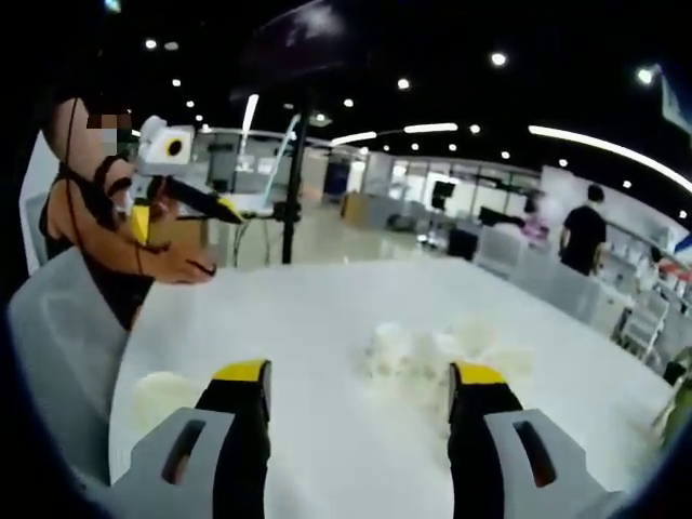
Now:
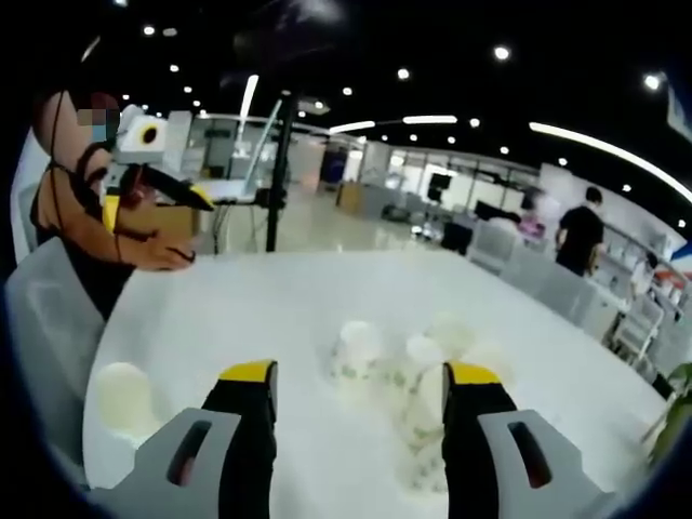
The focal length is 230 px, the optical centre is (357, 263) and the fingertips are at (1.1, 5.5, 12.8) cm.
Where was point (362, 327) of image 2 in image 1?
[395, 328]
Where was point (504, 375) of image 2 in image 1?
[518, 373]
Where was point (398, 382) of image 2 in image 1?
[428, 376]
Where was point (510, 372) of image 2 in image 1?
[528, 364]
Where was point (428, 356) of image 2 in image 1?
[455, 351]
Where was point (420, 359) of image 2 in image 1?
[448, 354]
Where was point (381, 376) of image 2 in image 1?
[411, 372]
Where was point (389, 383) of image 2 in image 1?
[420, 378]
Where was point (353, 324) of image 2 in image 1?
[386, 326]
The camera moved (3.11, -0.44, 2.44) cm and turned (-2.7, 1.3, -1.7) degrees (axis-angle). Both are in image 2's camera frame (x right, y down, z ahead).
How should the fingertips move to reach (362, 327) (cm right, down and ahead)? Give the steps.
Same point in image 1: (395, 328)
Lens distortion: small
Without the rotation = (395, 328) rotated by (2.7, -1.3, 1.7) degrees = (387, 317)
Parallax in x = 387 − 362 = 25 px
Pixels from centre = 387 − 357 = 30 px
Depth = (focal length × move right − pixels from centre × move ahead) / parallax = (230 × 3.11 − 30 × 2.44) / 25 = (715.3 − 73.2) / 25 = 642.1 / 25 = 25.7 cm
Right of the camera ≈ 0.6 cm
Down from the camera ≈ 7.3 cm
From the fingertips = (right, down, depth) − fingertips = (0.6, 7.3, 25.7) − (1.1, 5.5, 12.8) = (-0.5, 1.8, 12.9) cm
Is that point where the fingertips would close? no
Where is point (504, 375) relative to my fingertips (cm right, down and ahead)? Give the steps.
Same point in image 1: (518, 373)
Lens distortion: too large to triangulate
Estimated depth ≈ 21.5 cm
Right of the camera ≈ 18.0 cm
Down from the camera ≈ 13.7 cm
From the fingertips = (right, down, depth) − fingertips = (18.0, 13.7, 21.5) − (1.1, 5.5, 12.8) = (16.9, 8.2, 8.7) cm
Is that point where the fingertips would close? no
